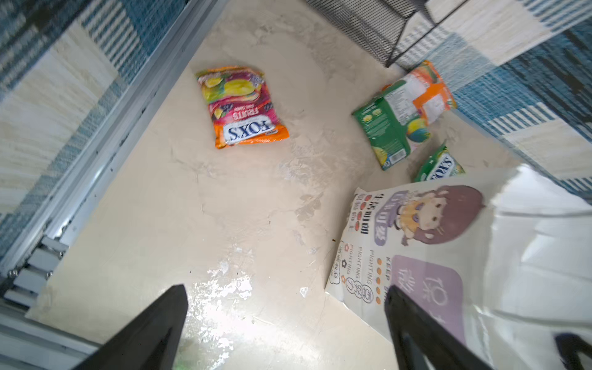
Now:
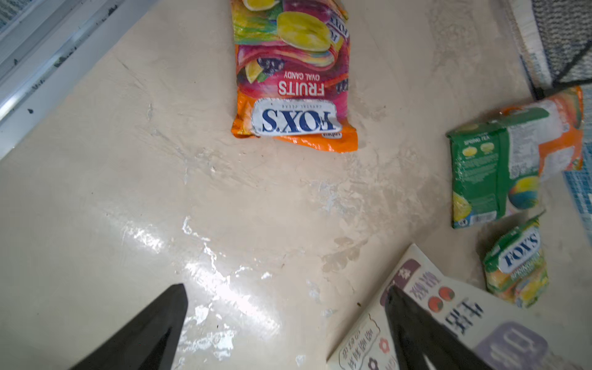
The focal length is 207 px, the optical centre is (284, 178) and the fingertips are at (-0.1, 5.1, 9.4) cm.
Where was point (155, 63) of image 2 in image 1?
[169, 127]
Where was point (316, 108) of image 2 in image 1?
[256, 120]
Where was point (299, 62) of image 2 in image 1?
[240, 102]
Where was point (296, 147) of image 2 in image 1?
[255, 146]
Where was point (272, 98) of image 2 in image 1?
[231, 123]
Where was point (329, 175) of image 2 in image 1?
[282, 158]
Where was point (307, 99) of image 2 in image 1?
[250, 117]
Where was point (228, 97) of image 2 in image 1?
[210, 132]
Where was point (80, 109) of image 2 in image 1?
[136, 161]
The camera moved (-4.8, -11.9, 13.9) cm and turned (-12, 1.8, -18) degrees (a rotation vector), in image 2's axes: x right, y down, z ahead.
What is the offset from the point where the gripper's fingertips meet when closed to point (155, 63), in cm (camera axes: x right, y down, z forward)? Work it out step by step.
Same point in image 1: (169, 127)
Lens distortion: small
Corrected for the turn = (169, 127) rotated by (12, -1.8, 18) degrees = (180, 37)
Disparity in y = 37 − 63 = -26 px
Pixels from centre = 37 − 178 = -141 px
Depth = (focal length × move down − pixels from centre × move ahead) / disparity = (207 × (-11.9) − (-141) × 13.9) / (-26) = (-2463.3 − (-1959.9)) / (-26) = -503.4 / (-26) = 19.4 cm
Right of the camera ≈ -12.0 cm
Down from the camera ≈ -10.1 cm
Offset = (right, down, depth) − fingertips = (-12.0, -10.1, 19.4) − (-0.1, 5.1, 9.4) = (-11.9, -15.2, 10.0) cm
If I closed now, would that point be between the fingertips? no
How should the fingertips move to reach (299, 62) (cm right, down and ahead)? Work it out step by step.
Same point in image 1: (240, 102)
Lens distortion: small, but non-square pixels can throw off triangulation
Depth ≈ 19.8 cm
Right of the camera ≈ 1.5 cm
Down from the camera ≈ -10.4 cm
Offset = (right, down, depth) − fingertips = (1.5, -10.4, 19.8) − (-0.1, 5.1, 9.4) = (1.6, -15.5, 10.4) cm
If I closed now, would that point be between the fingertips? no
